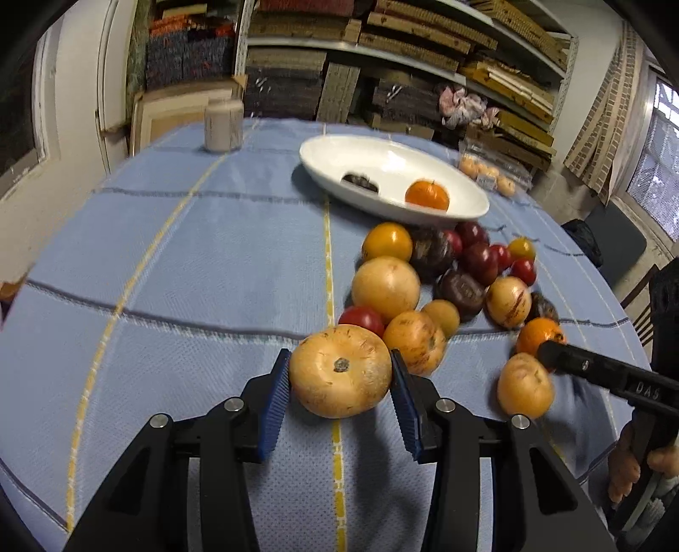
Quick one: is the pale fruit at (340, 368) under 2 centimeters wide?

no

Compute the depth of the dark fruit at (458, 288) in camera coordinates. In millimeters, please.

186 millimeters

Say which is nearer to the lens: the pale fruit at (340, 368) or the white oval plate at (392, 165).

the pale fruit

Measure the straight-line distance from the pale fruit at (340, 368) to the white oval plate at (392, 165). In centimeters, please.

37.7 centimeters

